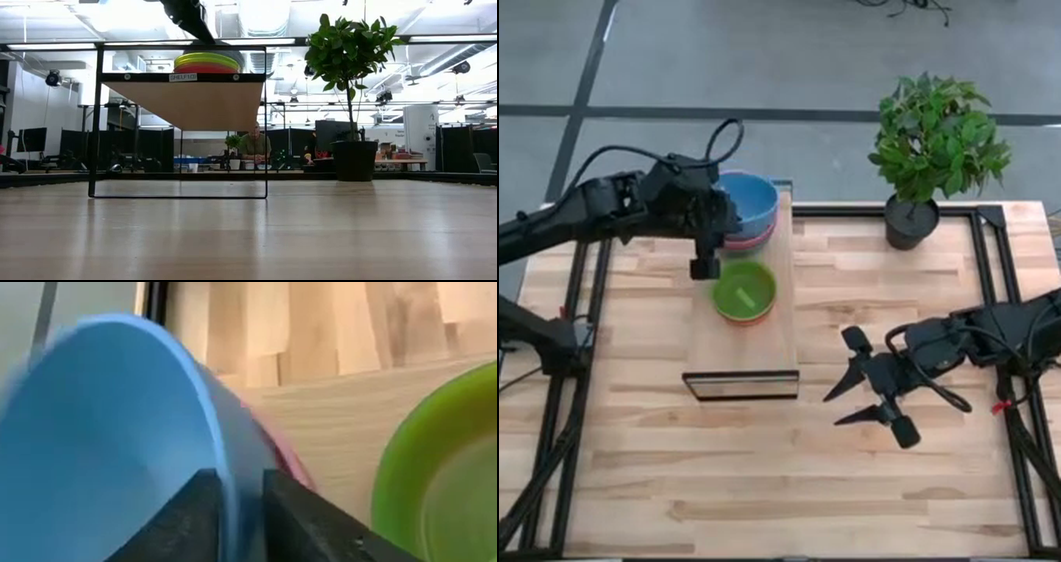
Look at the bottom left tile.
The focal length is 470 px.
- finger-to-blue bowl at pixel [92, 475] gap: 101 mm
